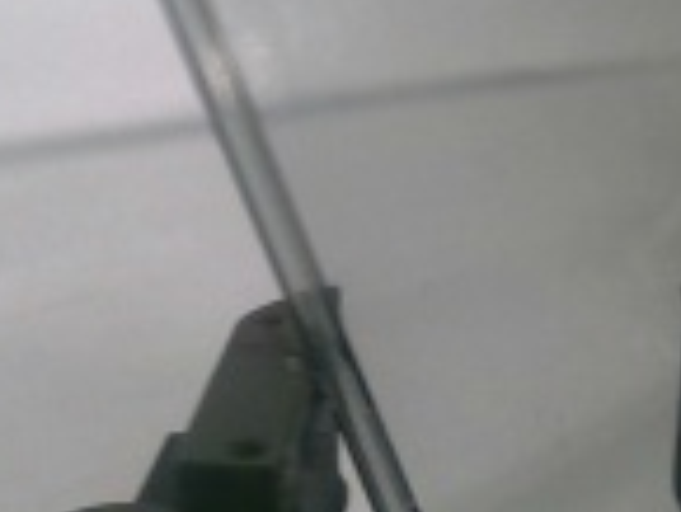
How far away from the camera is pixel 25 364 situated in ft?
0.43

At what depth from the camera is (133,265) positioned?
150 mm

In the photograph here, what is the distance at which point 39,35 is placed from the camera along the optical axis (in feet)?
0.55

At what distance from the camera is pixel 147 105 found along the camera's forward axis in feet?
0.56

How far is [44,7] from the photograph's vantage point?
0.17 m

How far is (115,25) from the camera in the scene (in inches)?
7.01

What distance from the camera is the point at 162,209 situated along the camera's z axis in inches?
6.25

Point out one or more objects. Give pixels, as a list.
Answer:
- lid [589,152]

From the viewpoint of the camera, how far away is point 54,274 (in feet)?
0.47
